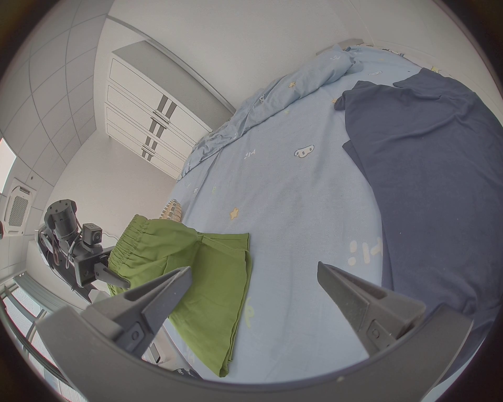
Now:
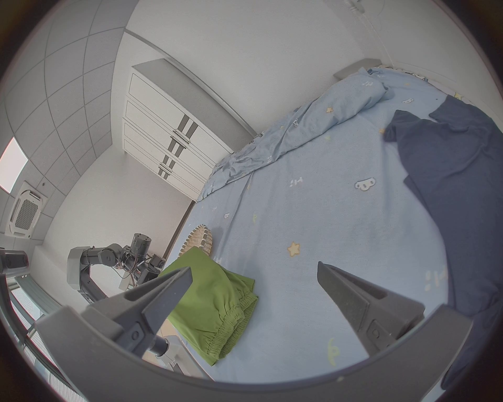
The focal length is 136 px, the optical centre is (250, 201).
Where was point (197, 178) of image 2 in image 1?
[179, 158]
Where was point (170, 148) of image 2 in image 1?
[152, 129]
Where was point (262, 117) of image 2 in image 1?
[243, 96]
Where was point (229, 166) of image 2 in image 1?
[204, 144]
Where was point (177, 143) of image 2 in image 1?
[157, 124]
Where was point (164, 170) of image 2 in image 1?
[147, 152]
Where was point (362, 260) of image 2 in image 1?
[284, 222]
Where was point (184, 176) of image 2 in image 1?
[166, 156]
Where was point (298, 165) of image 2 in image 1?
[255, 139]
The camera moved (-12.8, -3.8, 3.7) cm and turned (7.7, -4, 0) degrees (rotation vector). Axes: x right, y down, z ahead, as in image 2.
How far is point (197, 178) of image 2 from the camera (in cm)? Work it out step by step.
In image 1: (179, 158)
Lens distortion: too large to triangulate
Estimated depth: about 196.6 cm
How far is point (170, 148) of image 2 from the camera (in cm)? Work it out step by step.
In image 1: (152, 129)
Lens distortion: too large to triangulate
Estimated depth: about 157.5 cm
